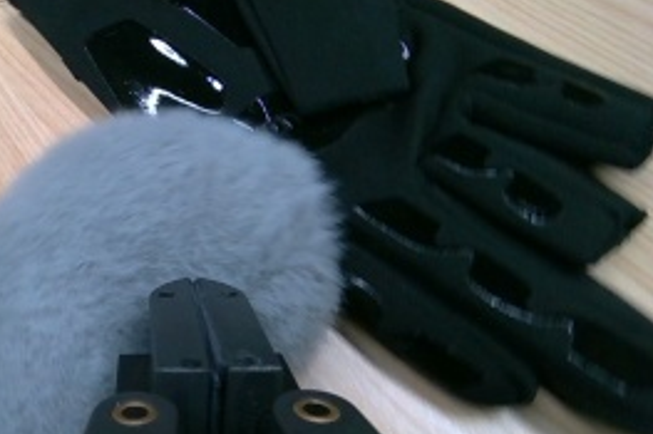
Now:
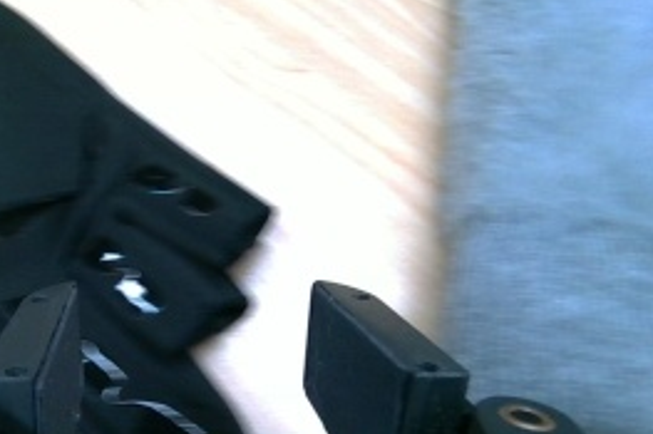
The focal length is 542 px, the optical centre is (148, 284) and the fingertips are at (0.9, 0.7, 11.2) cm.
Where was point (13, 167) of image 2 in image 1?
[324, 63]
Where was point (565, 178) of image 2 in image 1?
out of view
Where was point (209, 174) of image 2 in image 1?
[571, 69]
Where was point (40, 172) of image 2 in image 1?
[360, 68]
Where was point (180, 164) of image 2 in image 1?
[531, 58]
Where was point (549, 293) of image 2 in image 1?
out of view
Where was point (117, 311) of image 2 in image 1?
[500, 216]
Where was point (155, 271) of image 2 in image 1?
[536, 173]
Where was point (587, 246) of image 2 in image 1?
out of view
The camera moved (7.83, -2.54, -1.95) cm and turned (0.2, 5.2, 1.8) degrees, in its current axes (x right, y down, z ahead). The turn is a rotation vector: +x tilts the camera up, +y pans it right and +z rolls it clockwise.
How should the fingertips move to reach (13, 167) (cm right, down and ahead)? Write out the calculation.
In image 1: (324, 63)
Lens distortion: small
Without the rotation = (324, 63) rotated by (-0.2, -5.2, -1.8) degrees = (264, 66)
Shift in x = 264 - 13 = 251 px
Pixels from centre = 264 - 148 = 116 px
Depth = (focal length * move right - pixels from centre * move ahead) / shift = (542 * 7.83 - 116 * (-1.95)) / 251 = (4243.86 - (-226.2)) / 251 = 4470.06 / 251 = 17.8 cm
Right of the camera = (x - centre x) * depth / focal length = (13 - 148) * 17.8 / 542 = -4.4 cm
Down from the camera = (y - centre y) * depth / focal length = (167 - 284) * 17.8 / 542 = -3.8 cm
From the fingertips = (right, down, depth) - fingertips = (-4.4, -3.8, 17.8) - (0.9, 0.7, 11.2) = (-5.3, -4.5, 6.6) cm
Would the fingertips close on that exact spot? no
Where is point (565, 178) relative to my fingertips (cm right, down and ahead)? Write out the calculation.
In image 1: out of view, so can't triangulate
Depth by eye ≈ 17.4 cm
Right of the camera ≈ 13.6 cm
Down from the camera ≈ -3.5 cm
From the fingertips = (right, down, depth) - fingertips = (13.6, -3.5, 17.4) - (0.9, 0.7, 11.2) = (12.7, -4.2, 6.2) cm
Would the fingertips close on that exact spot? no
